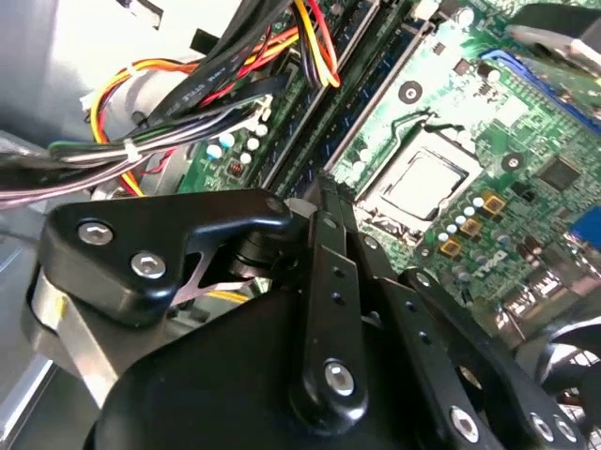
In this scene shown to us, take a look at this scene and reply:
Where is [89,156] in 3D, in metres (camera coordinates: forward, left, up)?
(0.127, 0.072, 0.023)

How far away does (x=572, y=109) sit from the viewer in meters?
0.187

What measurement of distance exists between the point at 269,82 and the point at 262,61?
0.035 ft

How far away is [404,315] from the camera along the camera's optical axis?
8.8 cm

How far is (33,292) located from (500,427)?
0.104 metres

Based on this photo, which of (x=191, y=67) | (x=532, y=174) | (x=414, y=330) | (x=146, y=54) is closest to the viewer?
(x=414, y=330)

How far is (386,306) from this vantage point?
0.092m

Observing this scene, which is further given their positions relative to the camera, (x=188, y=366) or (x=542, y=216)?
(x=542, y=216)

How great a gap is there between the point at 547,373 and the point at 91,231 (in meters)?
0.242

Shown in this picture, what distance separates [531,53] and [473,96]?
36 mm

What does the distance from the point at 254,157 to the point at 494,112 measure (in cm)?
12.7

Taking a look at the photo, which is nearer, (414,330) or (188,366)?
(188,366)

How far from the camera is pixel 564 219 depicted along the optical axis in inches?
9.03

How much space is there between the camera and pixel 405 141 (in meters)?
0.198

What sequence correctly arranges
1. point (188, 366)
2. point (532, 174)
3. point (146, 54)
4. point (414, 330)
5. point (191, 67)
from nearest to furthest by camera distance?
point (188, 366) < point (414, 330) < point (191, 67) < point (146, 54) < point (532, 174)

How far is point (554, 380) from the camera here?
203 mm

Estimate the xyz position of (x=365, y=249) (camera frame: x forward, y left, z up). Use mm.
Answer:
(120, -21, -9)

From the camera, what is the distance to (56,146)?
13.0 cm

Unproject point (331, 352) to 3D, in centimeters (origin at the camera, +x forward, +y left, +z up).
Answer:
(6.7, -0.6, -2.3)

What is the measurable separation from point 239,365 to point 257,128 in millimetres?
138

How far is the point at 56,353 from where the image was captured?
0.251ft

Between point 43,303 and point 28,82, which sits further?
point 28,82

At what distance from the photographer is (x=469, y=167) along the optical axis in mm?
204
